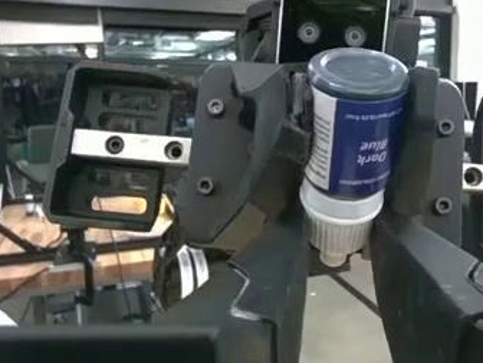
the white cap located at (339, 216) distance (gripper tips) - 1.8cm
